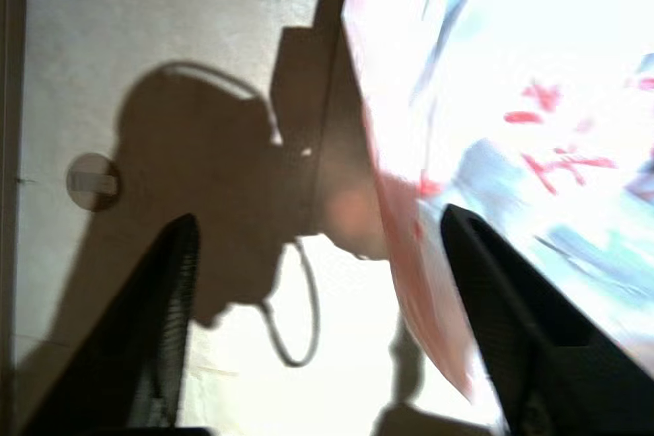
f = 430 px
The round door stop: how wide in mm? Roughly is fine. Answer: 60 mm.
